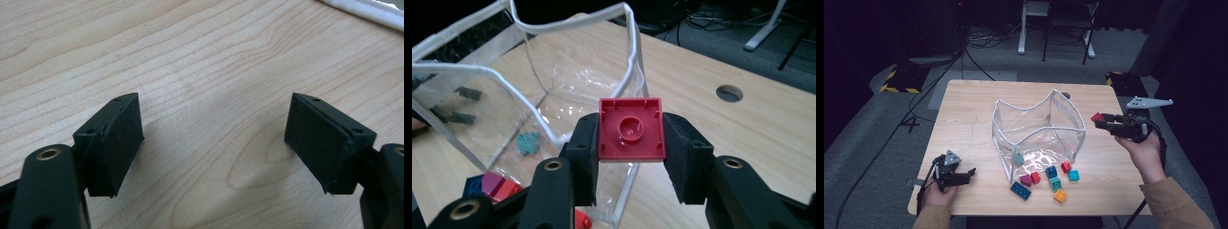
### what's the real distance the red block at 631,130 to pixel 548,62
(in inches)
19.2

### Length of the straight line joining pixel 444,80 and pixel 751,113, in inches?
18.9

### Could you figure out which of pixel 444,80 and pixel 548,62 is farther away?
pixel 548,62

